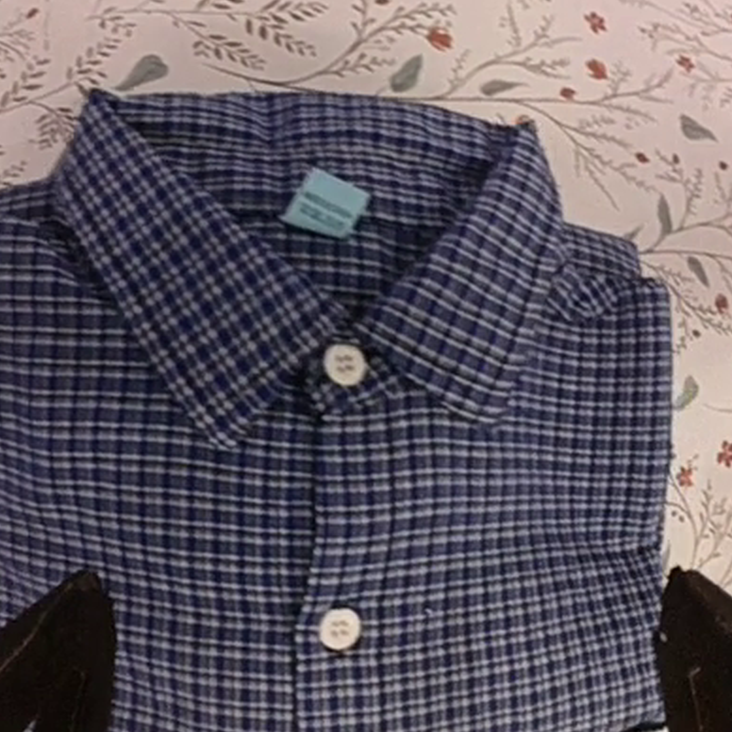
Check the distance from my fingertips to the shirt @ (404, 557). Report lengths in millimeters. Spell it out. Eighty-nine millimetres
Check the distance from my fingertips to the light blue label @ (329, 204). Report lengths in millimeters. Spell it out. One hundred twenty-six millimetres
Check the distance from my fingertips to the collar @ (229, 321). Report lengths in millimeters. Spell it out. One hundred millimetres
